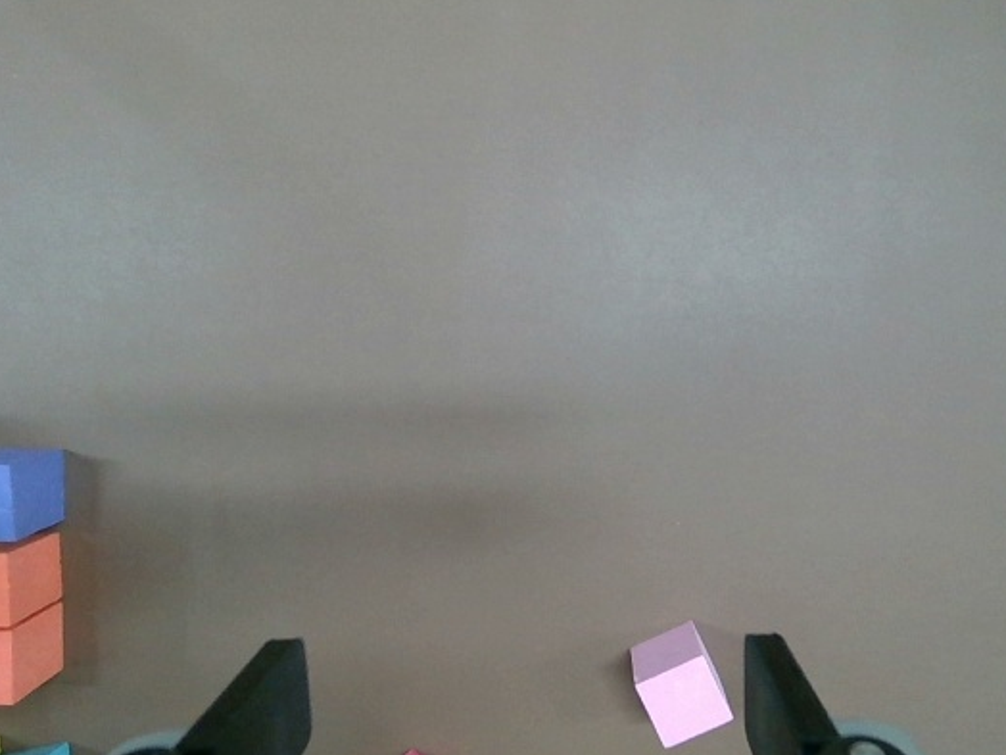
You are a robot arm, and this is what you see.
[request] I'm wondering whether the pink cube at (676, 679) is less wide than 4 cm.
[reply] No.
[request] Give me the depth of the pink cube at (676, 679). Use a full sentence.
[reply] The pink cube at (676, 679) has a depth from the camera of 58.5 cm.
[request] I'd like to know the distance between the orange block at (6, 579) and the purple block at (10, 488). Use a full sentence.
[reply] Taking depth into account, the orange block at (6, 579) and the purple block at (10, 488) are 7.2 cm apart.
